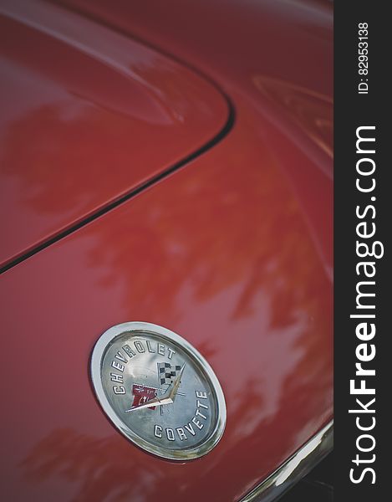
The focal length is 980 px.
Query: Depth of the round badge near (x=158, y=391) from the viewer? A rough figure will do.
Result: Its depth is about 64 centimetres.
